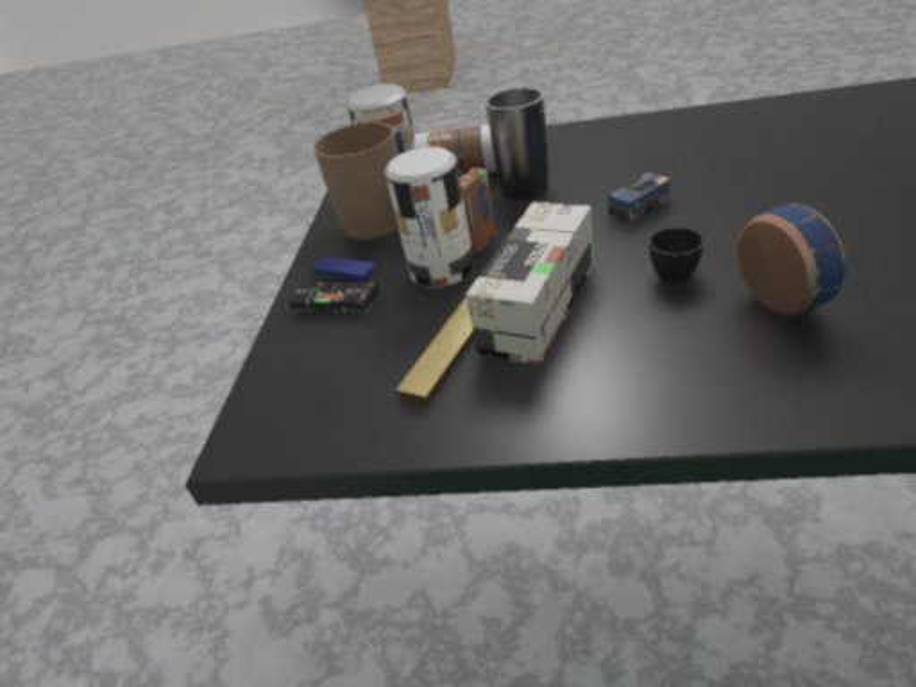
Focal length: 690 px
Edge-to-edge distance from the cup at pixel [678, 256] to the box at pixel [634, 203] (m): 0.082
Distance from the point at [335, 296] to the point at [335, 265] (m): 0.069
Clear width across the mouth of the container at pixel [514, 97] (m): 0.058
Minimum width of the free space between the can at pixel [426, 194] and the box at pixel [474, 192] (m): 0.006
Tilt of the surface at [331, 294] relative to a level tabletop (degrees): 3
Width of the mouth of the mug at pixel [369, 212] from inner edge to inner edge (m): 0.086
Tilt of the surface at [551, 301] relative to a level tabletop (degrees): 90
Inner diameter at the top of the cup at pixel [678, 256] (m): 0.045
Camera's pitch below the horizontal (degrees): 38
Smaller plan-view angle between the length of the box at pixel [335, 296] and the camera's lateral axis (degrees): 14
